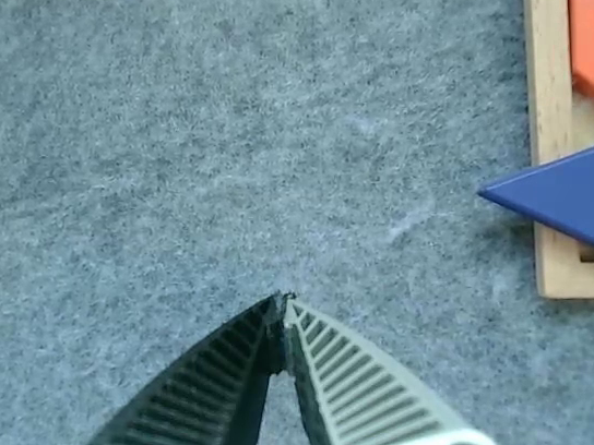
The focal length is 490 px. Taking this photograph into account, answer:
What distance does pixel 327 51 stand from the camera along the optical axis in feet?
0.529

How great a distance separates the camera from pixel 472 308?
0.478ft

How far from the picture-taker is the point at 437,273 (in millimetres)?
149

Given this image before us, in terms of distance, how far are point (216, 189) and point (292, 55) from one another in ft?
0.166

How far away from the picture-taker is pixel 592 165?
12.4 centimetres

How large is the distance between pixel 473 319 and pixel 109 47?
0.504 feet

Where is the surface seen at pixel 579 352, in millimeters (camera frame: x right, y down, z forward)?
(80, 37, 138)

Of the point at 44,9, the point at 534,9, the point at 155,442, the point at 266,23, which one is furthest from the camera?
the point at 44,9

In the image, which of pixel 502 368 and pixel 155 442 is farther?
pixel 502 368

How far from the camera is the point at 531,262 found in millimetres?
143

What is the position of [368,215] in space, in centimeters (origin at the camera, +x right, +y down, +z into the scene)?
(2.3, -0.2, 15.5)

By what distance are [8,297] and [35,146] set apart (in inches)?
2.22

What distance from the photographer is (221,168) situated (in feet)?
0.548

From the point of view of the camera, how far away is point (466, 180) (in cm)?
14.8

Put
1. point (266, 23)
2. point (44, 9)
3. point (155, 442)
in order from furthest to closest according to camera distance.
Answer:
point (44, 9)
point (266, 23)
point (155, 442)

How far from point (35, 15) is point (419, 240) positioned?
0.163 m

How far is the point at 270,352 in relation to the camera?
0.395 feet

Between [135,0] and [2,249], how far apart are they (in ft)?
0.338

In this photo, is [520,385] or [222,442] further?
[520,385]

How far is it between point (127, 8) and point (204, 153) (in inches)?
2.39

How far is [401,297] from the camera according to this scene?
0.495ft

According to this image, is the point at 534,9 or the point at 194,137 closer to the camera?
the point at 534,9

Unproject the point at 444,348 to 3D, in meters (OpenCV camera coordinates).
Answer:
(0.045, 0.038, 0.147)
